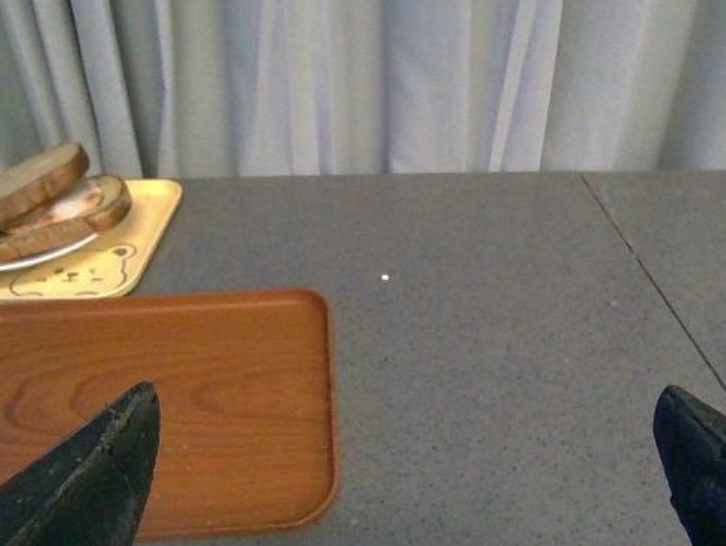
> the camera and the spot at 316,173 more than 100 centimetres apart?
nope
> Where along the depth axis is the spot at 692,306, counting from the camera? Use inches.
20.1 inches
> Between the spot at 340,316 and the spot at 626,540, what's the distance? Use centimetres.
26.0 centimetres
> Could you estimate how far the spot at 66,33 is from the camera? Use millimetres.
632 millimetres
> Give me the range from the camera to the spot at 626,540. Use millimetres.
333 millimetres
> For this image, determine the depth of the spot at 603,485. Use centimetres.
36.3 centimetres
